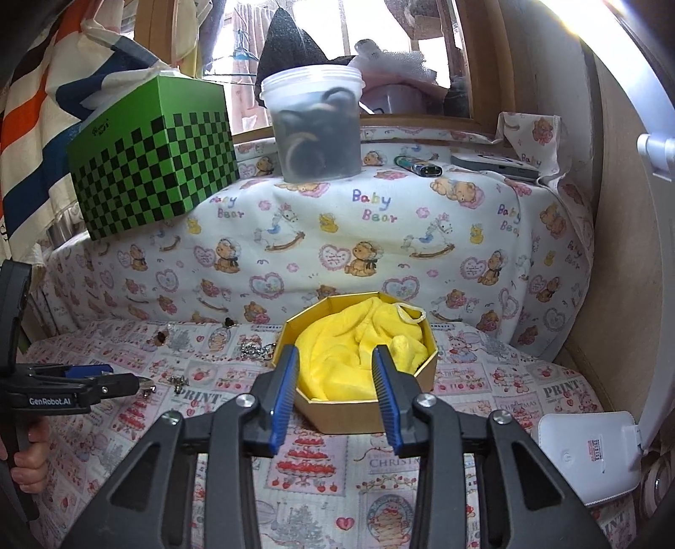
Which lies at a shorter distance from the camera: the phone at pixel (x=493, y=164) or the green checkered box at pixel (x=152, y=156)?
The green checkered box.
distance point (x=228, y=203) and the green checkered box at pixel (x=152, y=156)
87 millimetres.
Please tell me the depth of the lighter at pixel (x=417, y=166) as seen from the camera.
207 millimetres.
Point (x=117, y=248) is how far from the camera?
235 millimetres.
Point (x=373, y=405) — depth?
139 millimetres.
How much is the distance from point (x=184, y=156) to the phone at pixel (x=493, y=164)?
290 millimetres.
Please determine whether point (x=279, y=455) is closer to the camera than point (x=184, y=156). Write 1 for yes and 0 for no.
1
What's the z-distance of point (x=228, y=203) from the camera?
207 millimetres.
